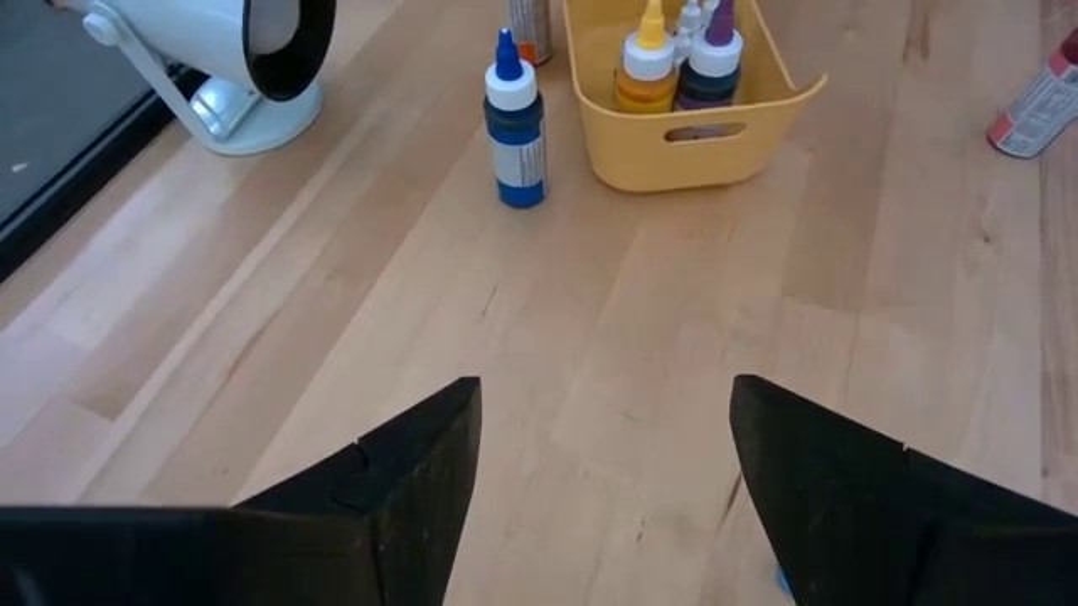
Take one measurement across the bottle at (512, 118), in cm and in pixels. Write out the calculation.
True size ≈ 3.3 cm
Edge pixels: (486, 119), (543, 117)
Size in the image = √((543 − 486)² + (119 − 117)²) = 57 px
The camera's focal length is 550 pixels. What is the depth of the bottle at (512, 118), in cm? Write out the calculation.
Depth = focal length × true size ÷ size in the image = 550 × 3.3 ÷ 57 = 31.8 cm
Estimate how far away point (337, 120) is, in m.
0.42
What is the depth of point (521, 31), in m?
0.41
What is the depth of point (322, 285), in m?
0.35
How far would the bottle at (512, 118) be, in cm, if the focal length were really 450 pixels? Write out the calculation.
Depth = focal length × true size ÷ size in the image = 450 × 3.3 ÷ 57 = 26.1 cm
